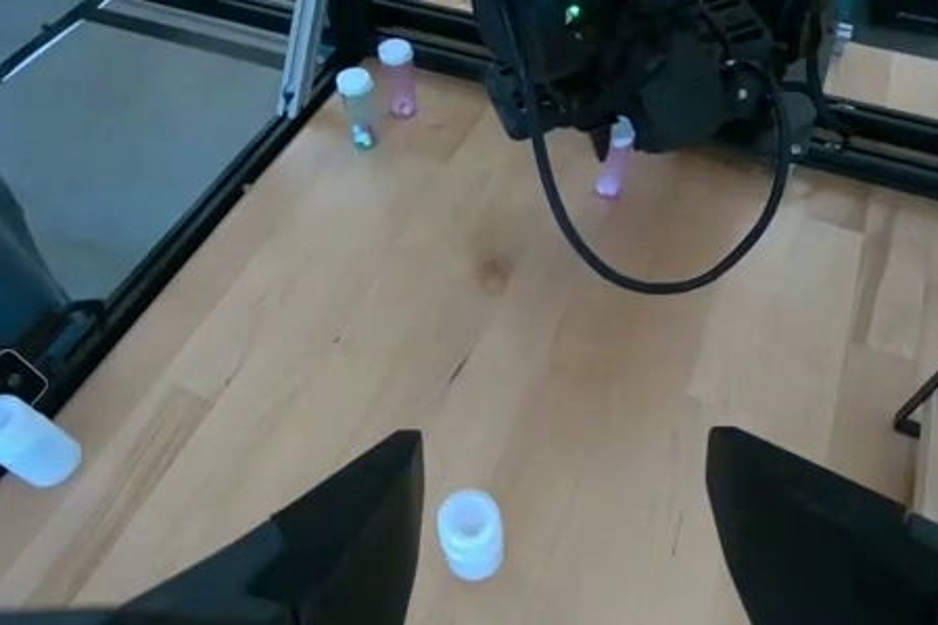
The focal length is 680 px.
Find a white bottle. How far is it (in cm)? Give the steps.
Location: (11, 433)
Opposite edges: (4, 466), (39, 414)
Size in pixels = √((39 - 4)² + (466 - 414)²) = 63 px
Physical size ≈ 3.3 cm
Distance = focal length · physical size / size in pixels = 680 · 3.3 / 63 = 35.6 cm
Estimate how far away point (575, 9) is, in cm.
33.0
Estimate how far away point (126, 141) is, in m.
1.870
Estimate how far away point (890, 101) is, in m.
0.605
